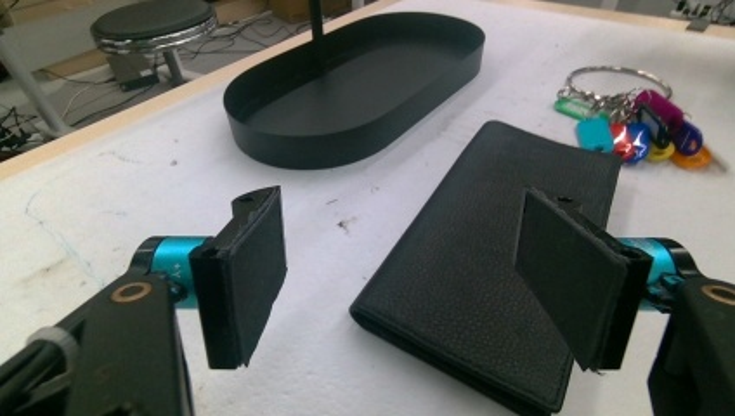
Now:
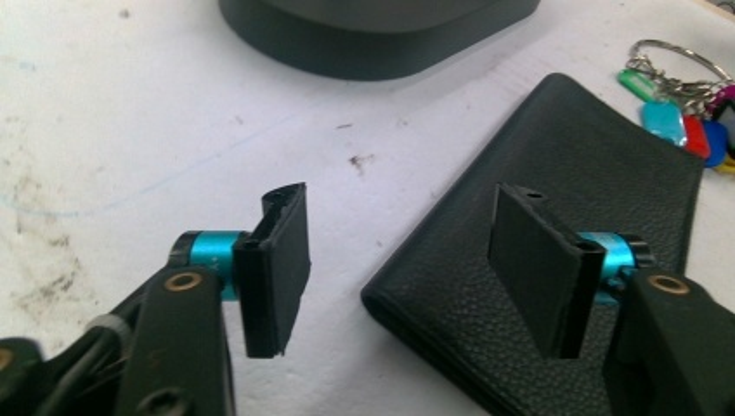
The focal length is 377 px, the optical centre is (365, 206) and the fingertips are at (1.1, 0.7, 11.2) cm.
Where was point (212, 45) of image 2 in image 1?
[233, 168]
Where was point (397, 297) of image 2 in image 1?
[380, 308]
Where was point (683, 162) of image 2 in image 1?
[603, 163]
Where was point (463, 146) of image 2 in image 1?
[424, 194]
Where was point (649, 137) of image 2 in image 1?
[572, 151]
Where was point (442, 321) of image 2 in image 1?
[428, 326]
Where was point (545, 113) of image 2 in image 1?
[485, 151]
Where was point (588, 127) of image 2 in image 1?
[522, 155]
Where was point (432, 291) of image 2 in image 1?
[412, 300]
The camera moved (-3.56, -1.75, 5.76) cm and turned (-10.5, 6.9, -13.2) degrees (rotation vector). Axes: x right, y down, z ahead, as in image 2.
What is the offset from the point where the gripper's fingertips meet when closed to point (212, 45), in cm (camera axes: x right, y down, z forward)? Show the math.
Same point in image 1: (233, 168)
Lens distortion: small
Without the rotation = (233, 168) rotated by (10.5, -6.9, 13.2) degrees = (194, 55)
Disparity in x = 194 − 212 = -18 px
Pixels from centre = 194 − 365 = -171 px
Depth = (focal length × move right − pixels from centre × move ahead) / disparity = (377 × (-3.56) − (-171) × 5.76) / (-18) = (-1342.12 − (-984.96)) / (-18) = -357.16 / (-18) = 19.8 cm
Right of the camera = (x − centre x) × depth / focal length = (212 − 365) × 19.8 / 377 = -8.0 cm
Down from the camera = (y − centre y) × depth / focal length = (45 − 206) × 19.8 / 377 = -8.5 cm
Offset = (right, down, depth) − fingertips = (-8.0, -8.5, 19.8) − (1.1, 0.7, 11.2) = (-9.1, -9.2, 8.6) cm
Between the fingers? no
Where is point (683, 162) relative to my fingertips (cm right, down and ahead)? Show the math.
Same point in image 1: (603, 163)
Lens distortion: small
Without the rotation = (603, 163) rotated by (10.5, -6.9, 13.2) degrees = (560, 146)
Disparity in x = 560 − 683 = -123 px
Pixels from centre = 560 − 365 = 195 px
Depth = (focal length × move right − pixels from centre × move ahead) / disparity = (377 × (-3.56) − 195 × 5.76) / (-123) = (-1342.12 − 1123.2) / (-123) = -2465.32 / (-123) = 20.0 cm
Right of the camera ≈ 17.1 cm
Down from the camera ≈ -2.4 cm
Offset = (right, down, depth) − fingertips = (17.1, -2.4, 20.0) − (1.1, 0.7, 11.2) = (16.0, -3.1, 8.8) cm
Between the fingers? no
